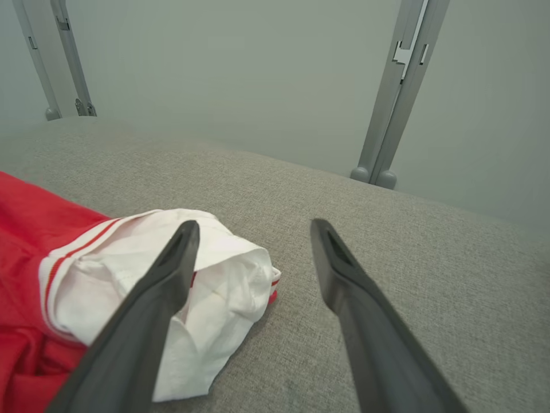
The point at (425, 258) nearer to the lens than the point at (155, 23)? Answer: Yes.
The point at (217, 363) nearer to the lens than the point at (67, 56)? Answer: Yes.
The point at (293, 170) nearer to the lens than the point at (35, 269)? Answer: No.
